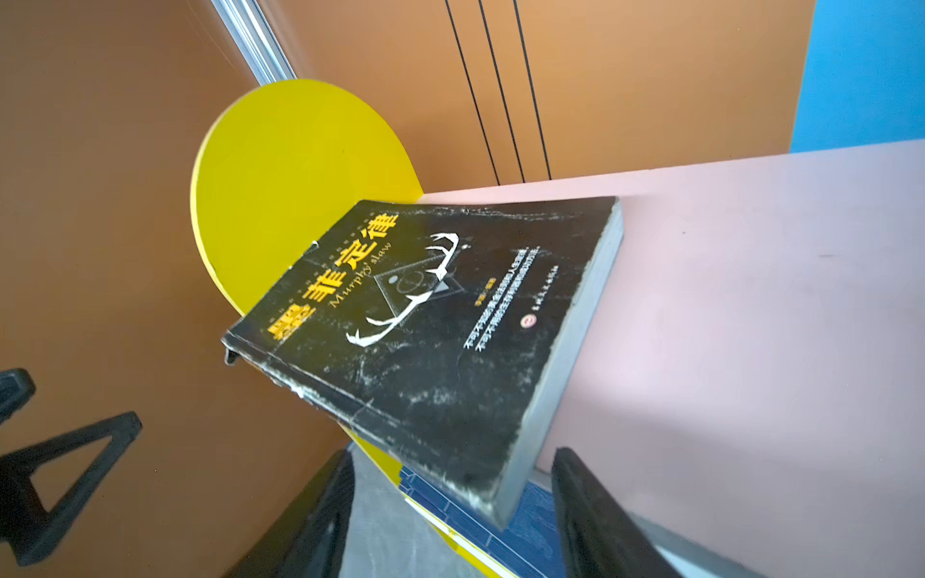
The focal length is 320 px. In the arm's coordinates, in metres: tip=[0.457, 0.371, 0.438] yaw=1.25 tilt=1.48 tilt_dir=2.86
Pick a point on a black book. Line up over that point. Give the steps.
Black book: at (422, 323)
Going straight down, the gripper lands at: (447, 465)
Offset right in the picture ≈ -0.010 m
Offset up in the picture ≈ 0.058 m
Picture right, in the arm's axes = (cos(yaw), sin(yaw)) = (cos(1.25), sin(1.25)) = (0.315, 0.949)
Picture up, in the arm's axes = (-sin(yaw), cos(yaw)) = (-0.949, 0.315)
Move = offset right × picture right + offset up × picture up = -0.010 × (0.315, 0.949) + 0.058 × (-0.949, 0.315) = (-0.058, 0.009) m
New position = tip + move = (0.457, 0.371) + (-0.058, 0.009) = (0.399, 0.380) m
Distance to move = √((-0.058)² + 0.009²) = 0.059 m
Lined up before moving (within 0.02 m)? 0.059 ≥ 0.02, so no
